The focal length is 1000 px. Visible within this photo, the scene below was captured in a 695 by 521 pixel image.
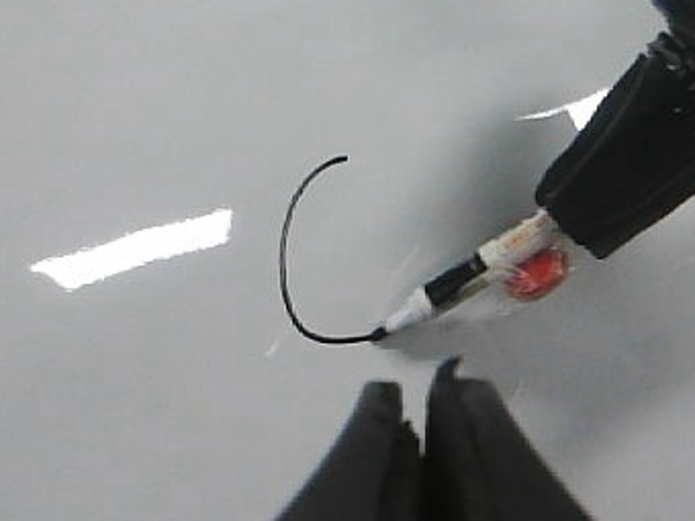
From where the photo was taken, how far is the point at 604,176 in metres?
0.38

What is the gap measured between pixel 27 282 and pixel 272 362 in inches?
3.80

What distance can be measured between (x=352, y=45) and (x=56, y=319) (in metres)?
0.17

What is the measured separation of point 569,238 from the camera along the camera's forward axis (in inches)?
15.48

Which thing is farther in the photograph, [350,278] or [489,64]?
[489,64]

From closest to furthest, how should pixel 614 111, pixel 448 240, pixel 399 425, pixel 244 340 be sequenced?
1. pixel 399 425
2. pixel 614 111
3. pixel 244 340
4. pixel 448 240

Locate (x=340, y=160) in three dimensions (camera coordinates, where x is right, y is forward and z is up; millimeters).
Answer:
(-3, 423, 42)

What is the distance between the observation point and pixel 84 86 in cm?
38.6

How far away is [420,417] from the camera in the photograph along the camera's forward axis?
0.43 metres

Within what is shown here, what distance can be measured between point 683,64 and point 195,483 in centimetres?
23.9

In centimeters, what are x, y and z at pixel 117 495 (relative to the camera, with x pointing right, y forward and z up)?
(-8.2, 37.5, -8.4)

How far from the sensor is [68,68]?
1.258 feet

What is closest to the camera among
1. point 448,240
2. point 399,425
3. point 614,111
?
point 399,425

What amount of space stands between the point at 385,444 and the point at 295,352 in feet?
1.00

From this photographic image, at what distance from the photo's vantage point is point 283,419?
15.91 inches

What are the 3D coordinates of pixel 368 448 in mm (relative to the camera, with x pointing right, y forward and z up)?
(2, 107, -20)

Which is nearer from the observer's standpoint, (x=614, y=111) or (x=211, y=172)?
(x=614, y=111)

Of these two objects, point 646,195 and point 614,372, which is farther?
point 614,372

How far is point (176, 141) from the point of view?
0.40 meters

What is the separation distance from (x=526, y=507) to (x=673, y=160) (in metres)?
0.30

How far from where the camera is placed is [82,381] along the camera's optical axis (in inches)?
14.73

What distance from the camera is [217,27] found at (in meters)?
0.41

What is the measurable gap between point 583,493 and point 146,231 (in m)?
0.23
